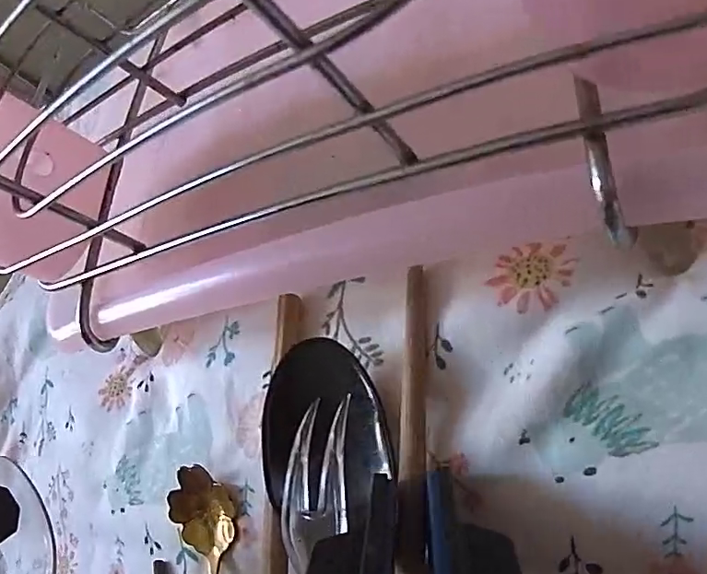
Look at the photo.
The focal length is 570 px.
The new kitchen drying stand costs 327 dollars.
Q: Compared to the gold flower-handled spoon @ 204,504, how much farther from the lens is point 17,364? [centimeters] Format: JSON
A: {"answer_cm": 11.7}
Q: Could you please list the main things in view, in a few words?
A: Wire rack, smooth plastic object, cutlery, wooden sticks, patterned cloth
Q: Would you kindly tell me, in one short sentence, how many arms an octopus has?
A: An octopus has eight arms.
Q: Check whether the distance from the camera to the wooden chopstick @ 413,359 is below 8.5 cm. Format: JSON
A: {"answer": false}
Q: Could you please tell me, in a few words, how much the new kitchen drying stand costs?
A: 327 dollars
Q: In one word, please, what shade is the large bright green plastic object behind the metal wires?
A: Pink
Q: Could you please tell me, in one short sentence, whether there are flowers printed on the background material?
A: Yes, there are flowers printed on it.
